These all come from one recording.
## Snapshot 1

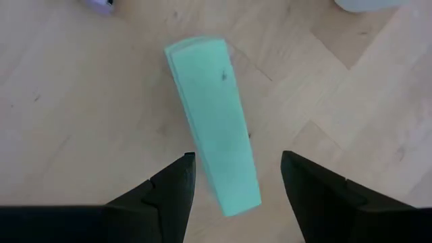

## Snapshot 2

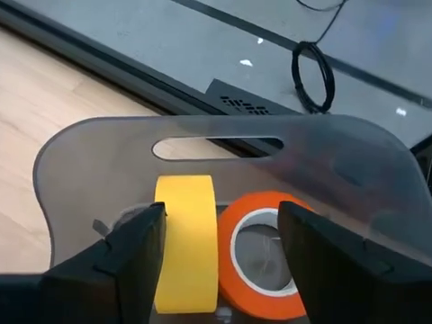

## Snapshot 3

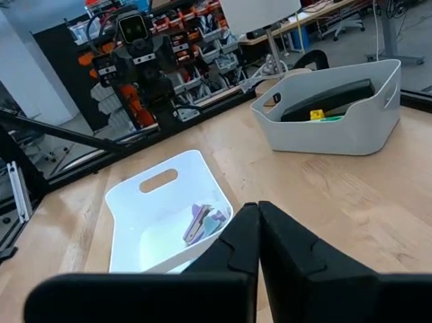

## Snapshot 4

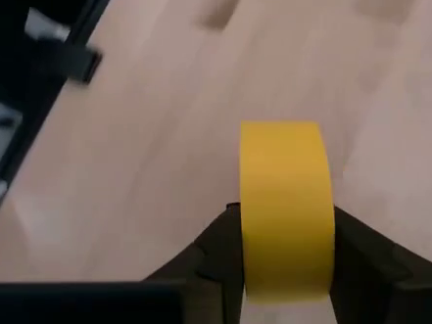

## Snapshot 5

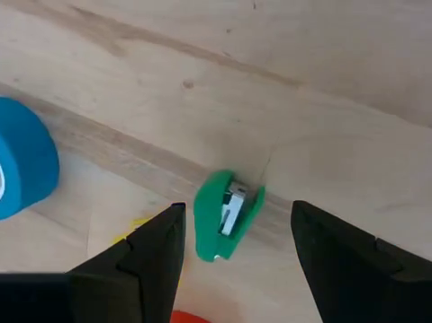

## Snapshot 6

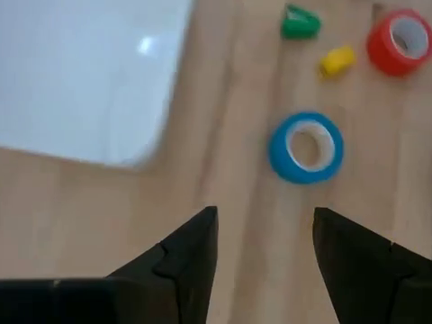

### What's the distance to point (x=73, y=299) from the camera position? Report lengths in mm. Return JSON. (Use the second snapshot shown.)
{"value_mm": 40}

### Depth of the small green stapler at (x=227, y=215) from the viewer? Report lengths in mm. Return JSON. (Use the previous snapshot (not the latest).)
{"value_mm": 119}

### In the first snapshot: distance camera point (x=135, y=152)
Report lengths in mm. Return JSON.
{"value_mm": 159}

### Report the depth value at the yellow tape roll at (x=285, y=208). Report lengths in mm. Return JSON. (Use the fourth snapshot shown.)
{"value_mm": 83}

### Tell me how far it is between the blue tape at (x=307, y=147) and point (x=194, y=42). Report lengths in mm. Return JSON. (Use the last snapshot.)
{"value_mm": 146}

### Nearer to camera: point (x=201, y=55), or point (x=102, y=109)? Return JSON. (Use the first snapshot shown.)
{"value": "point (x=201, y=55)"}

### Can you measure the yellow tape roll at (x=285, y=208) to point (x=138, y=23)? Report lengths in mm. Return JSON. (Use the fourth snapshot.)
{"value_mm": 178}

